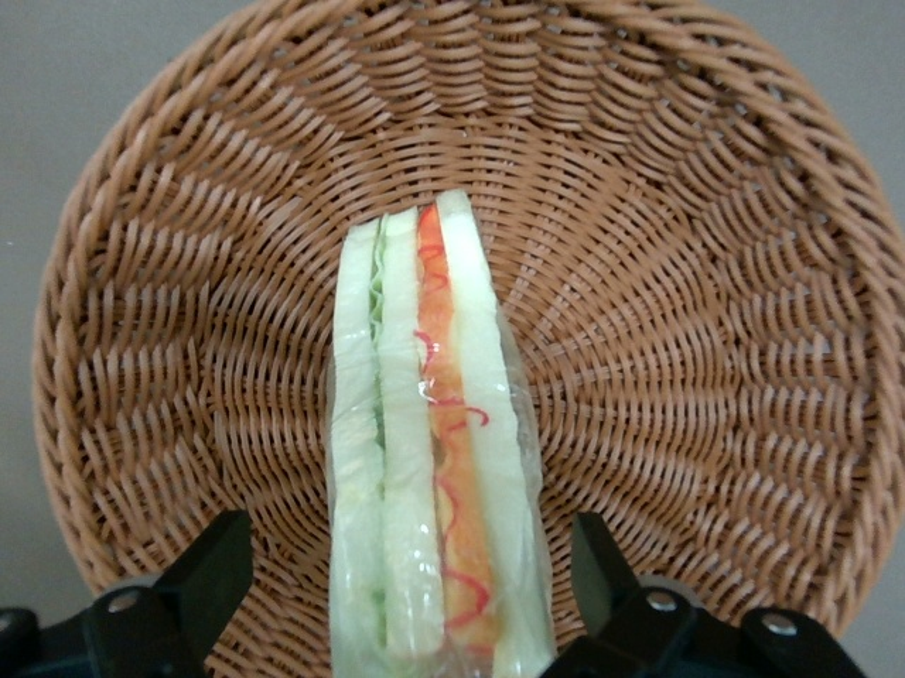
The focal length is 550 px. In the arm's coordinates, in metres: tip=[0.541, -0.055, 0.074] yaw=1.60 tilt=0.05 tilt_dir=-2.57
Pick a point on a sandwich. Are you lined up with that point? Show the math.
Sandwich: pixel (431, 452)
Going straight down, the gripper lands at: (415, 521)
Offset right in the picture ≈ 0.008 m
Offset up in the picture ≈ 0.030 m
Picture right, in the arm's axes = (cos(yaw), sin(yaw)) = (cos(1.60), sin(1.60)) = (-0.029, 1.000)
Picture up, in the arm's axes = (-sin(yaw), cos(yaw)) = (-1.000, -0.029)
Move = offset right × picture right + offset up × picture up = 0.008 × (-0.029, 1.000) + 0.030 × (-1.000, -0.029) = (-0.030, 0.007) m
Goal = tip + move = (0.541, -0.055) + (-0.030, 0.007) = (0.511, -0.048) m
Distance to move = √((-0.030)² + 0.007²) = 0.031 m
Lined up (within 0.02 m)? 0.031 ≥ 0.02, so no
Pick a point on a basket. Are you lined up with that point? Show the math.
Basket: pixel (707, 283)
Going straight down, the gripper lands at: (415, 521)
Offset right in the picture ≈ 0.111 m
Offset up in the picture ≈ 0.069 m
Picture right, in the arm's axes = (cos(yaw), sin(yaw)) = (cos(1.60), sin(1.60)) = (-0.029, 1.000)
Picture up, in the arm's axes = (-sin(yaw), cos(yaw)) = (-1.000, -0.029)
Move = offset right × picture right + offset up × picture up = 0.111 × (-0.029, 1.000) + 0.069 × (-1.000, -0.029) = (-0.072, 0.109) m
Goal = tip + move = (0.541, -0.055) + (-0.072, 0.109) = (0.469, 0.054) m
Distance to move = √((-0.072)² + 0.109²) = 0.131 m
Lined up (within 0.02 m)? 0.131 ≥ 0.02, so no
